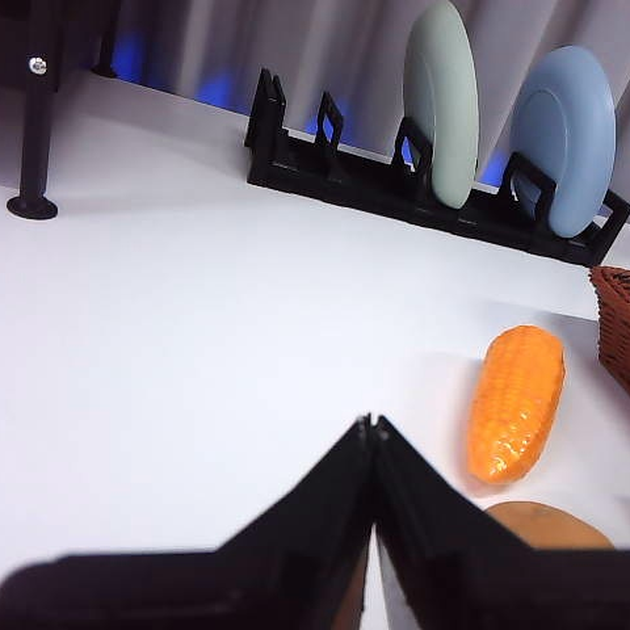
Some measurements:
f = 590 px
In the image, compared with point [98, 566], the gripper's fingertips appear higher.
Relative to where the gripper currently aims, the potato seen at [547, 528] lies 6.3 cm right and 7.4 cm down.
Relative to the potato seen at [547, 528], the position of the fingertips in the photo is higher.
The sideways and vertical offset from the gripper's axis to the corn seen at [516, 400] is 7.4 cm right and 7.6 cm down.
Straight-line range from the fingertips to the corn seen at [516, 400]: 18.9 cm.
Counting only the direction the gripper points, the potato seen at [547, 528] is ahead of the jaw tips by 5.8 cm.
